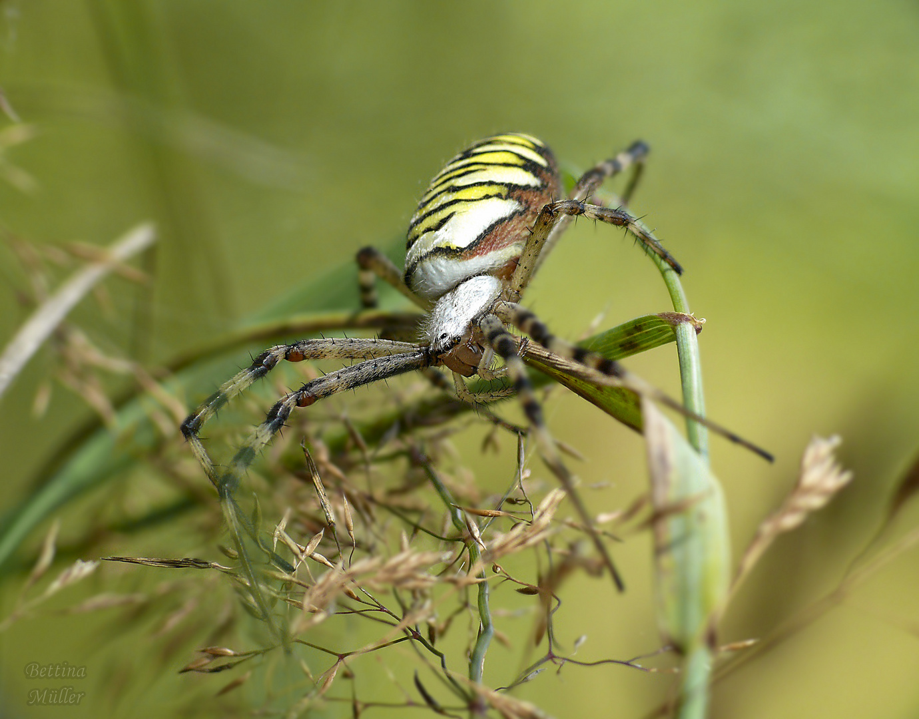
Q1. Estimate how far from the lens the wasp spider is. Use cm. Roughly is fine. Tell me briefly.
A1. 5cm.

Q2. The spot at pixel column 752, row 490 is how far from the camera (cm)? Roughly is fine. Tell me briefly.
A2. Roughly 6cm from the viewpoint.

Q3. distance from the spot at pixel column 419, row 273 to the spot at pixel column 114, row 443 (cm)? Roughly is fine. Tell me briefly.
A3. Just about 2cm.

